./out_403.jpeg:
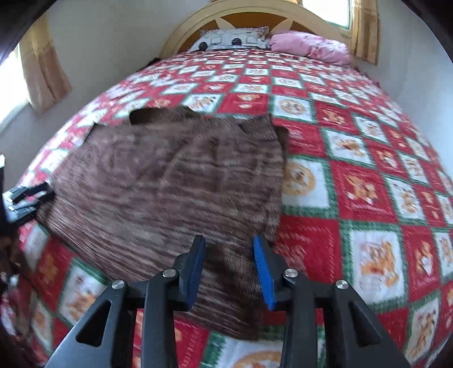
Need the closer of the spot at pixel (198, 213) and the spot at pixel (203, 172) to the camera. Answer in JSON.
{"result": "spot at pixel (198, 213)"}
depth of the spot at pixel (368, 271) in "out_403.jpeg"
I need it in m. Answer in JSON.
{"result_m": 0.103}
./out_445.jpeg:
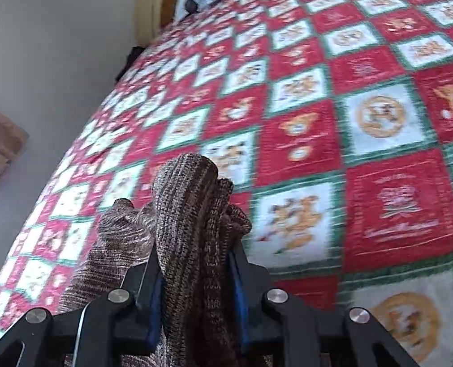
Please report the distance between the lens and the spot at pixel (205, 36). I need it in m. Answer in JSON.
{"result_m": 0.717}
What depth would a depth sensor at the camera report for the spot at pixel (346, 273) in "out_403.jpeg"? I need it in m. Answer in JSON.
{"result_m": 0.108}
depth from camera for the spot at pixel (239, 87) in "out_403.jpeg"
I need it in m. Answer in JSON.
{"result_m": 0.366}
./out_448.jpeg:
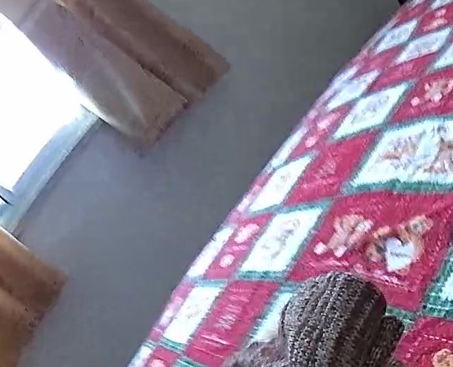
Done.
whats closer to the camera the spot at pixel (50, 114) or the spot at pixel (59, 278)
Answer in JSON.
{"result": "spot at pixel (59, 278)"}
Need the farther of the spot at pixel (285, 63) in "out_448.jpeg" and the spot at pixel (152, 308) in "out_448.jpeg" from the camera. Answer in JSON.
{"result": "spot at pixel (285, 63) in \"out_448.jpeg\""}
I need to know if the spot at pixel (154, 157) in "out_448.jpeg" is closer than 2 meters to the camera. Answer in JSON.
{"result": true}
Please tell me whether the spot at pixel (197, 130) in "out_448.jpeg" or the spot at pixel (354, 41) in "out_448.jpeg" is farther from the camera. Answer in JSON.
{"result": "spot at pixel (354, 41) in \"out_448.jpeg\""}
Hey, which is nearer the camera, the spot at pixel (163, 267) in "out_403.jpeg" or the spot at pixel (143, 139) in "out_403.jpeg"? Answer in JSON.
{"result": "spot at pixel (163, 267) in \"out_403.jpeg\""}
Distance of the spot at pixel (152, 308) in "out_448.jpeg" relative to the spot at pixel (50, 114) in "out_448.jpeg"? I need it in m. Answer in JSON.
{"result_m": 0.714}
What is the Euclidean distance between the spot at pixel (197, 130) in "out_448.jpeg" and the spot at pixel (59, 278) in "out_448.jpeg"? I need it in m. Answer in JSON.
{"result_m": 0.622}
